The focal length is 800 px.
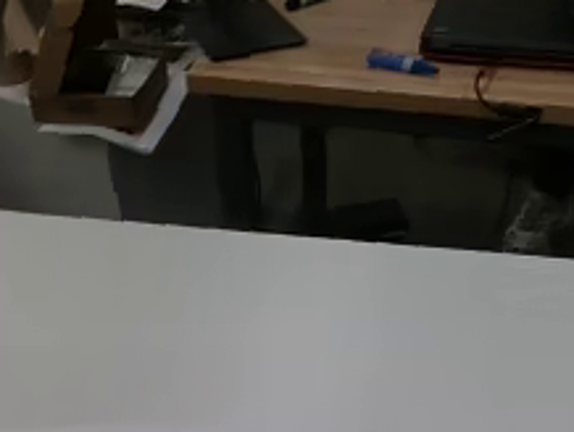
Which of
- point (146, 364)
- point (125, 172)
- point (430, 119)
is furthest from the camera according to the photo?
point (125, 172)

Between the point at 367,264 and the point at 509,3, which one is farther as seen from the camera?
the point at 509,3

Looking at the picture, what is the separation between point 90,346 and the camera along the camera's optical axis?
0.576m

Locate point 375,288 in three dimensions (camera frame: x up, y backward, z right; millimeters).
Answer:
(-55, -602, 67)

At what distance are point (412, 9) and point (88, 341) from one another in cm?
84.3

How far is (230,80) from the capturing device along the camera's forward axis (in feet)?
3.595

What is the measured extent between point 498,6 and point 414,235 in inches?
29.49

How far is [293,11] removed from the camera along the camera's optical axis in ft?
4.113

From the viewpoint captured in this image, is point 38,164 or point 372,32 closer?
point 372,32

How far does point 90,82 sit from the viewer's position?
4.623 feet

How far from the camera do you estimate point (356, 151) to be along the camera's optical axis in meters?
2.118

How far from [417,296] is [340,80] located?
0.533 meters

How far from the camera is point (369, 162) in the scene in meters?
2.074

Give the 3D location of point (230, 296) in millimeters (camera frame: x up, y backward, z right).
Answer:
(-61, -607, -43)

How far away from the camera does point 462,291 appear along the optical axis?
59.4 cm

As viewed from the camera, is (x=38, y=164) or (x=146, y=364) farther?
(x=38, y=164)

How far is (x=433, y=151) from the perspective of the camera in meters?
2.094

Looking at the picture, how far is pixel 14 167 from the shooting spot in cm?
156.0

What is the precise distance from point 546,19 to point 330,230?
73.8 cm

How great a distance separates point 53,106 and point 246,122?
385mm

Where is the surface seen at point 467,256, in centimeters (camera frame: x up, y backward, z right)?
(-3.2, -62.2, 14.2)

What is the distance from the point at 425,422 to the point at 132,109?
963mm

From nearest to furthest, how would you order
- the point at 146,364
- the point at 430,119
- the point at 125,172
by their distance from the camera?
the point at 146,364, the point at 430,119, the point at 125,172
